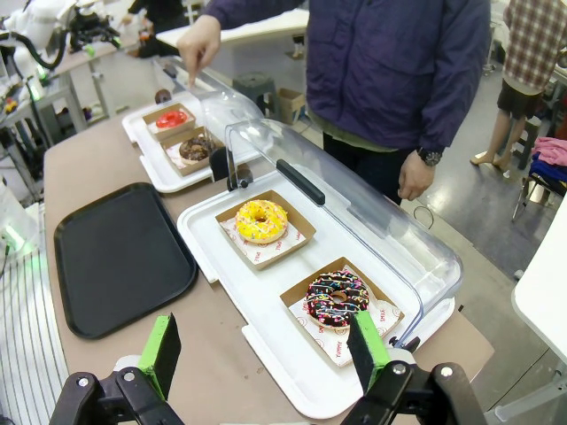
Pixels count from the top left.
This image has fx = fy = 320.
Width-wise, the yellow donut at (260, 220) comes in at 93 mm.
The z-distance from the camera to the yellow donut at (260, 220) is 597 mm.
